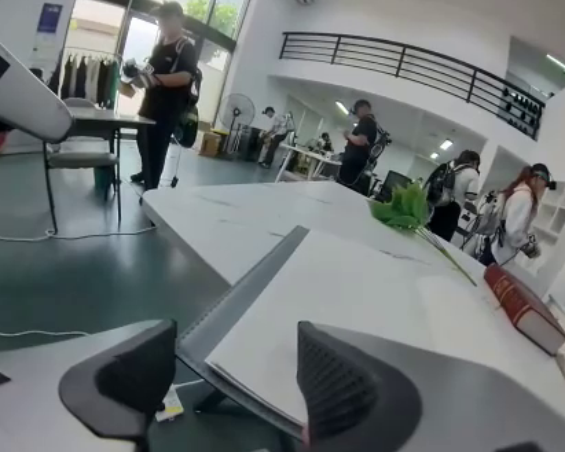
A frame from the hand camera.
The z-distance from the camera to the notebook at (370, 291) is 0.19 meters.
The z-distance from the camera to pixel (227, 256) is 0.17 meters.
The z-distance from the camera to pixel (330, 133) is 5.68 meters.
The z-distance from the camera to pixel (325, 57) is 4.06 meters.
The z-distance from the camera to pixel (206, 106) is 4.16 meters.
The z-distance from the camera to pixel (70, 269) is 0.74 meters.
